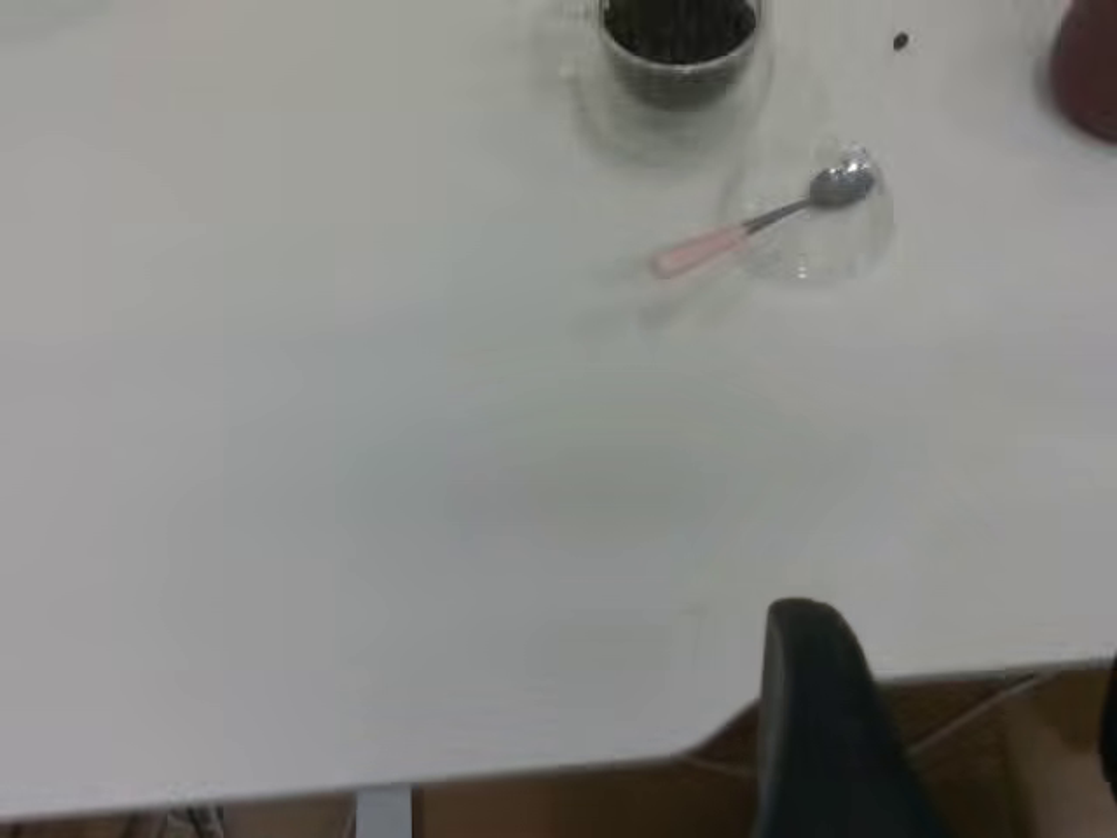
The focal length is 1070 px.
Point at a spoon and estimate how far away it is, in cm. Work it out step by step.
Position in the image: (843, 184)
Edges: (663, 277), (874, 167)
Span in pixels = sqrt((874 - 663)^2 + (277 - 167)^2) = 238 px
Physical span ≈ 12.9 cm
Distance from the camera = focal length * physical span / span in pixels = 1070 * 12.9 / 238 = 58.0 cm
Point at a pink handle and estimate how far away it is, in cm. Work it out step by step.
Position in the image: (685, 257)
Edges: (654, 271), (743, 227)
Span in pixels = sqrt((743 - 654)^2 + (271 - 227)^2) = 99 px
Physical span ≈ 5.2 cm
Distance from the camera = focal length * physical span / span in pixels = 1070 * 5.2 / 99 = 56.2 cm
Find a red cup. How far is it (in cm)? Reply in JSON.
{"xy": [1084, 60], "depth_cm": 54.5}
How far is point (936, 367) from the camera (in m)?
0.519
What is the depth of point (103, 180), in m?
0.587
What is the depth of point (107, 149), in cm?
59.6
